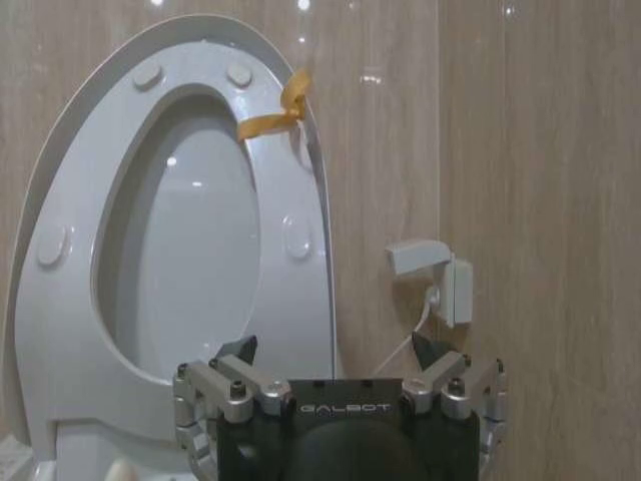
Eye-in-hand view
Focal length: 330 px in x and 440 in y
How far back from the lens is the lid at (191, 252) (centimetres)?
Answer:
45.6 cm
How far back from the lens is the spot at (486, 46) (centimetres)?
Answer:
58.0 cm
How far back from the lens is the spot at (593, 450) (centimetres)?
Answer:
33.5 cm
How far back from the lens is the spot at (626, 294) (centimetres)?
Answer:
30.8 cm
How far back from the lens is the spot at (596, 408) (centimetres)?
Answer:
33.3 cm
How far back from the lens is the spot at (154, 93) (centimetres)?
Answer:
44.9 cm
